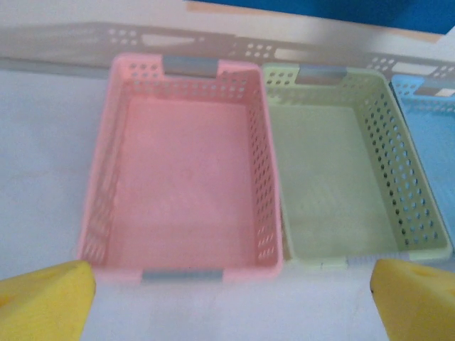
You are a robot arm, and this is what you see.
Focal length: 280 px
1. Determine where the grey strip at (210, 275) lies with respect to the gripper's fingertips, reporting x, y, z in centimetres with camera axes x right, y down, z forward.
(-1.9, 7.0, 18.5)
